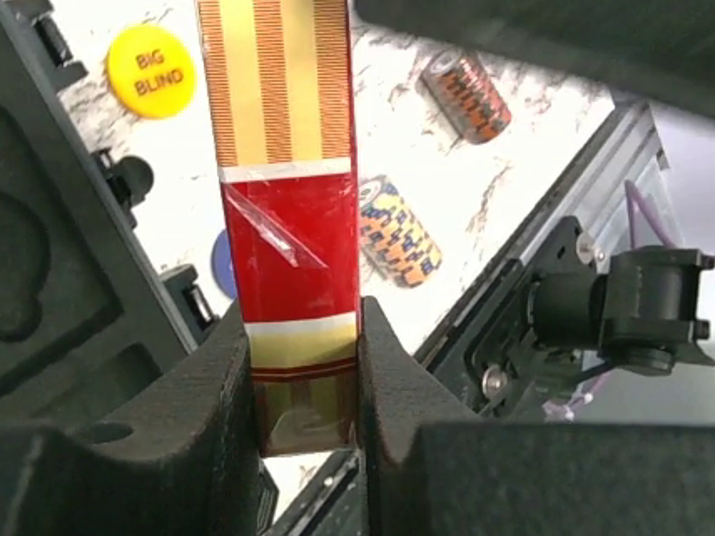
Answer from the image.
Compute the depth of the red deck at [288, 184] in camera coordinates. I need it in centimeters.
10.0

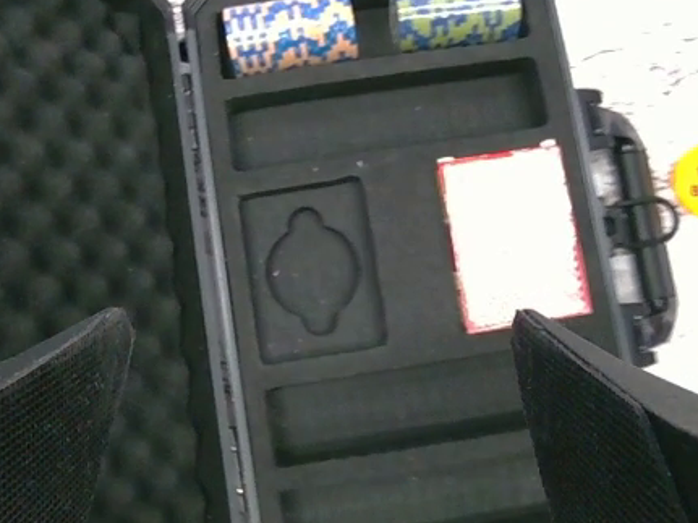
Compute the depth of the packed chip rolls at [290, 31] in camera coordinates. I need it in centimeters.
32.9

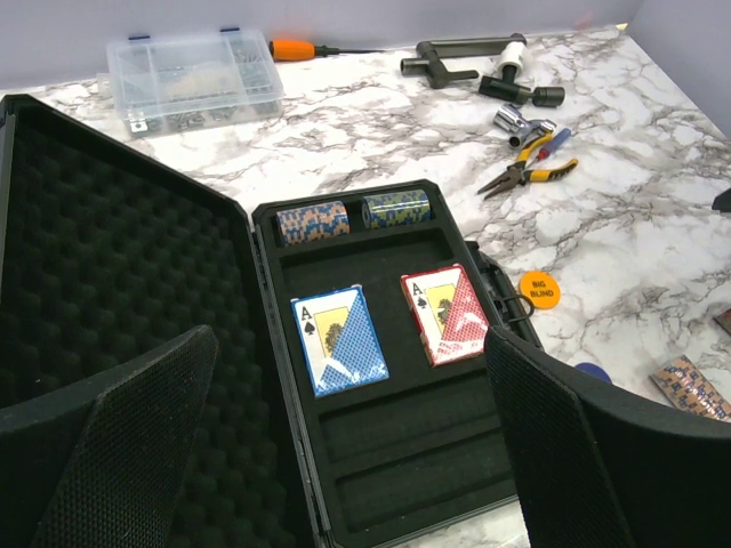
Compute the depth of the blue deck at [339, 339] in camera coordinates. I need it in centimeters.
39.3

